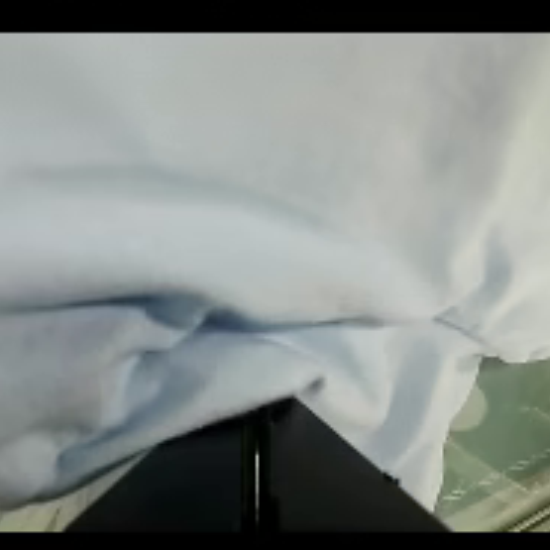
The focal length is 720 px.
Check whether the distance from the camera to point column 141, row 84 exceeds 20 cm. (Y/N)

N

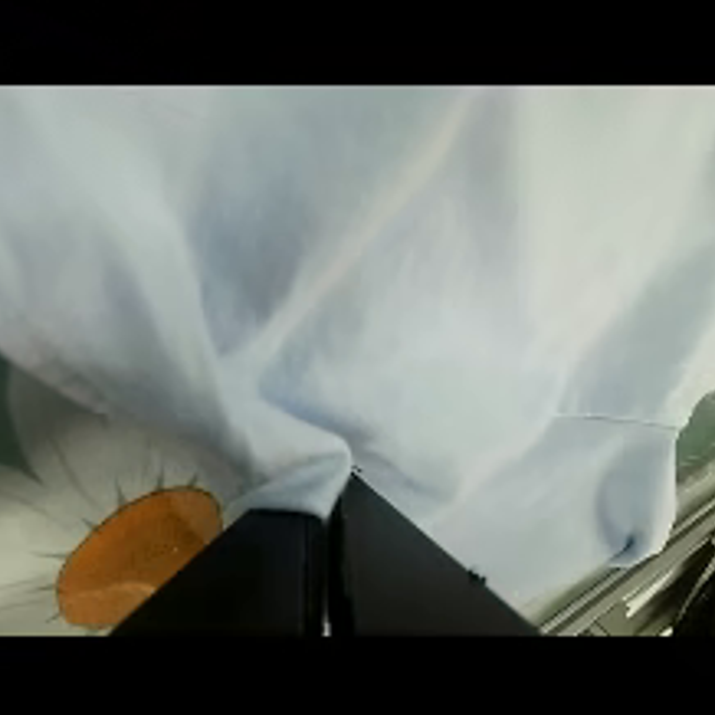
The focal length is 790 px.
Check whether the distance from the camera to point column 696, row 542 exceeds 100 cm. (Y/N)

N

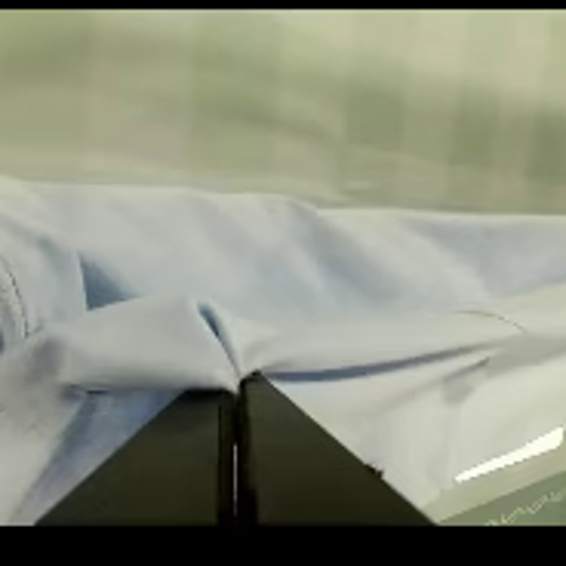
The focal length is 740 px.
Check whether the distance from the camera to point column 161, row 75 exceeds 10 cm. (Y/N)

Y

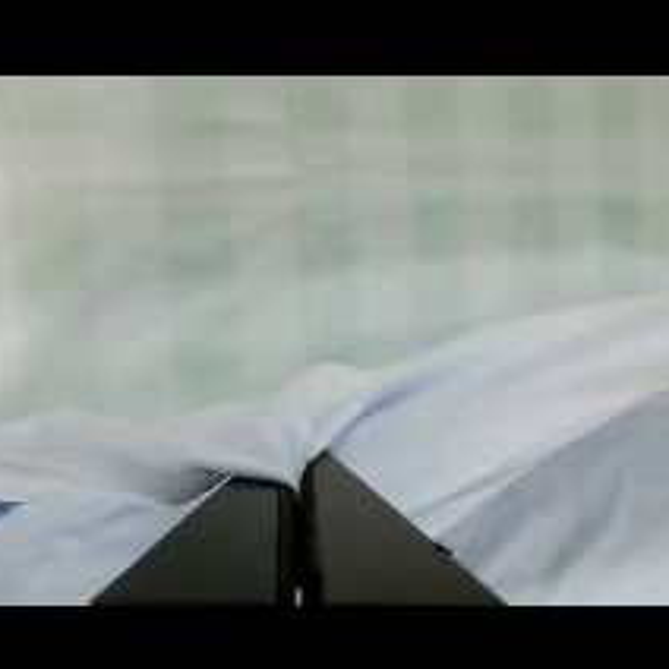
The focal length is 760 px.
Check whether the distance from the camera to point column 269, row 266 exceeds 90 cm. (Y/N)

N

